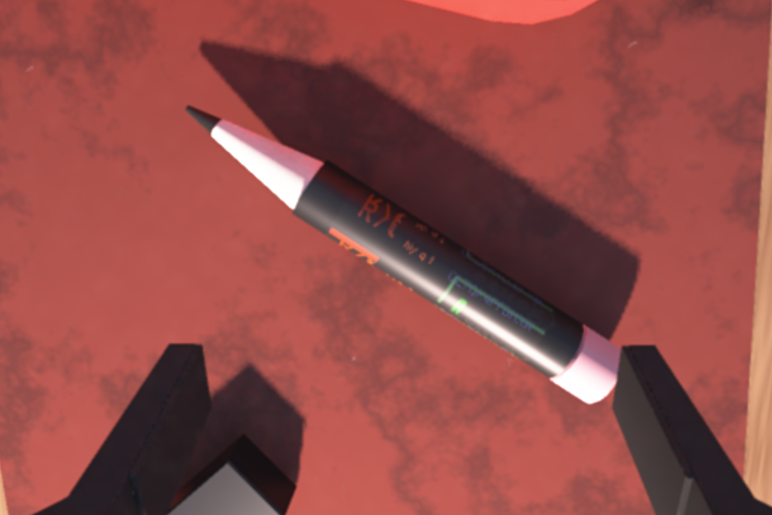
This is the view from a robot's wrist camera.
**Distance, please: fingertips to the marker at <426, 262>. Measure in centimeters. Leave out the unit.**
3.8

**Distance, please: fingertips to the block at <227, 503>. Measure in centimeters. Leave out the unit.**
9.0

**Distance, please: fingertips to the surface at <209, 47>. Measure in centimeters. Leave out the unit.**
10.6

